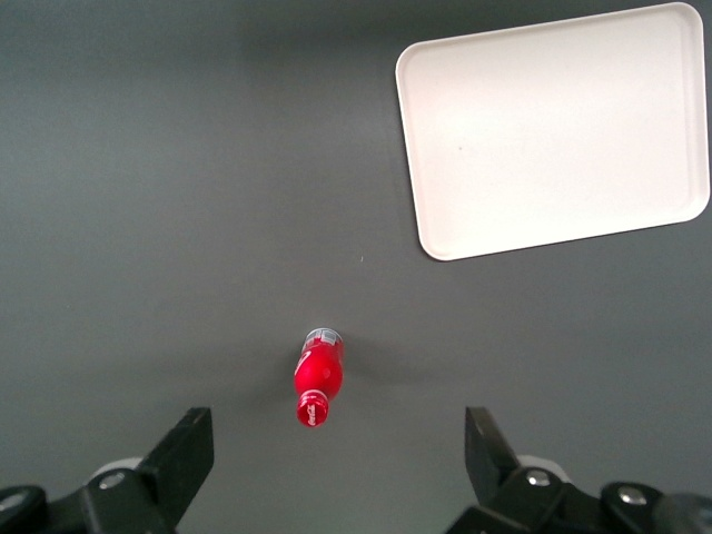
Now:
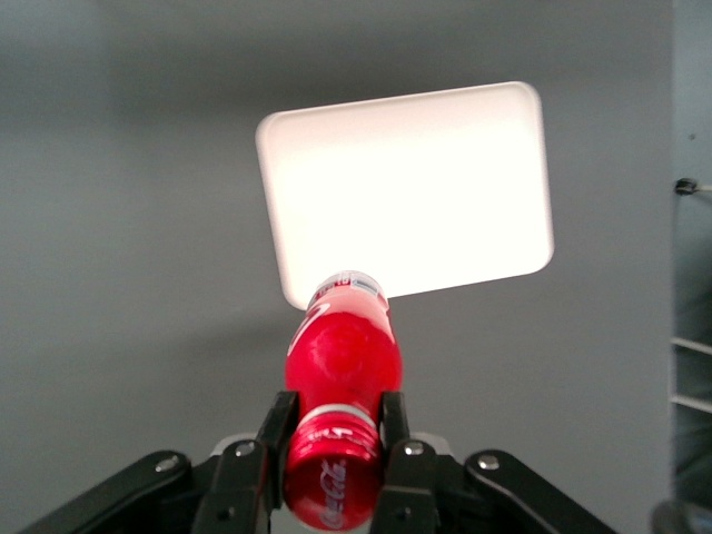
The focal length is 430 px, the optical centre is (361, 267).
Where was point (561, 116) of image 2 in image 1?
out of view
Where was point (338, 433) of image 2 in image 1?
moved
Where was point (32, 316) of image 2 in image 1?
[153, 264]
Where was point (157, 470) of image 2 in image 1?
on the gripper
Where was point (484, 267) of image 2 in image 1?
[632, 215]
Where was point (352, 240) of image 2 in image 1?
[489, 184]
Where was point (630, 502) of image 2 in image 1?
out of view
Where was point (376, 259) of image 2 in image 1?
[515, 205]
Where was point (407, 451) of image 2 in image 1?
on the gripper
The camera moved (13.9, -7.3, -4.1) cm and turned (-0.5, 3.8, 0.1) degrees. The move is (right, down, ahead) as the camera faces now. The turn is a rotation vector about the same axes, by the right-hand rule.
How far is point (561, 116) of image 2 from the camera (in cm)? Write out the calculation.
In image 1: out of view, so can't triangulate
Depth ≈ 60.0 cm
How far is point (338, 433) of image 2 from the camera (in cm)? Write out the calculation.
In image 1: it moved, so can't triangulate
Depth ≈ 12.2 cm
